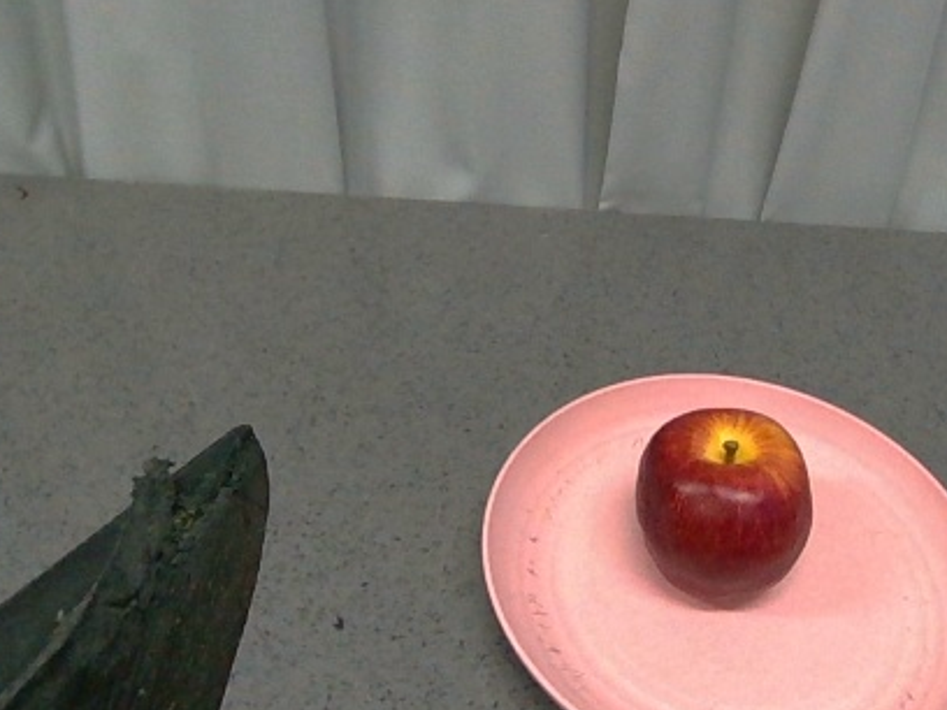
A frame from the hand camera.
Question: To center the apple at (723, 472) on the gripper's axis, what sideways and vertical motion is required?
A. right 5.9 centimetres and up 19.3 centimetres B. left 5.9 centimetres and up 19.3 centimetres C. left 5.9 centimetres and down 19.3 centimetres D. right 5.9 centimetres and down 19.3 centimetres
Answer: D

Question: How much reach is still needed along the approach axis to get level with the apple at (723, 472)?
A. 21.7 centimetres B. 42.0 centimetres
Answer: A

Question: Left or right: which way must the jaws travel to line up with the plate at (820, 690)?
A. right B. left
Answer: A

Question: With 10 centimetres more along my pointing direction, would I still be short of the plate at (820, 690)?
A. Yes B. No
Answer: A

